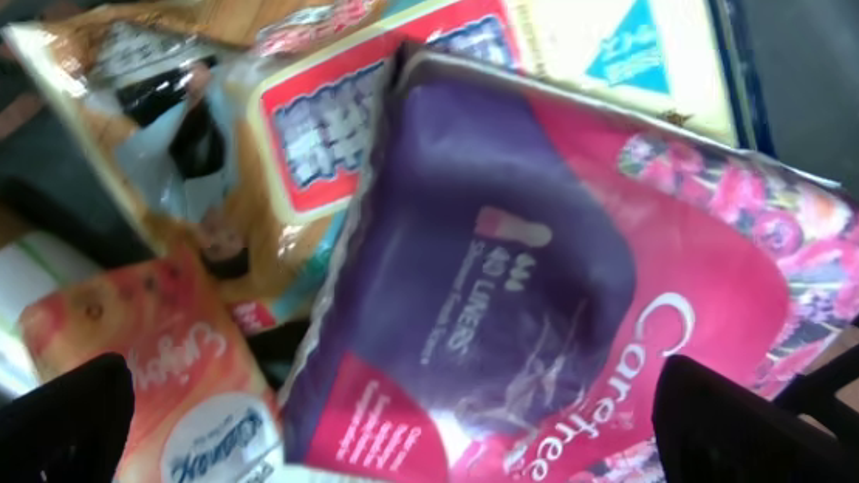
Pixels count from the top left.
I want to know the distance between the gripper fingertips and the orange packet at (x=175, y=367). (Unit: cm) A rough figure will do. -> About 8 centimetres
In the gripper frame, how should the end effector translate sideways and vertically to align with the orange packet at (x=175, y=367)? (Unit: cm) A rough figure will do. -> Left: 6 centimetres, down: 4 centimetres
